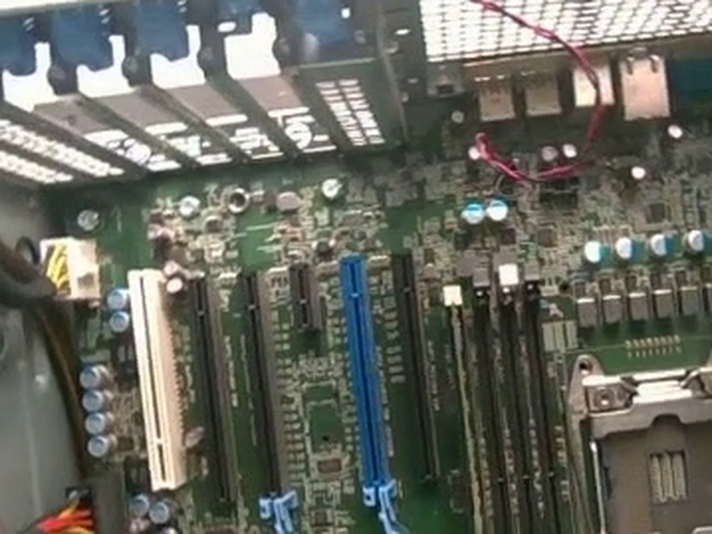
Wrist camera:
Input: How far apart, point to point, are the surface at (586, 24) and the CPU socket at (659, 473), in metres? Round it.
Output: 0.17
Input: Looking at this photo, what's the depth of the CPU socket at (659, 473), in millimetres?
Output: 295
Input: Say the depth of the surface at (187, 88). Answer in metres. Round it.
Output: 0.23
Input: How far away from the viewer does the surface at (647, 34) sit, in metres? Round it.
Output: 0.27
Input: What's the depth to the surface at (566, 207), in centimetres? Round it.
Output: 31
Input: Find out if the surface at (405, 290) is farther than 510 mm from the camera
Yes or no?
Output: No.
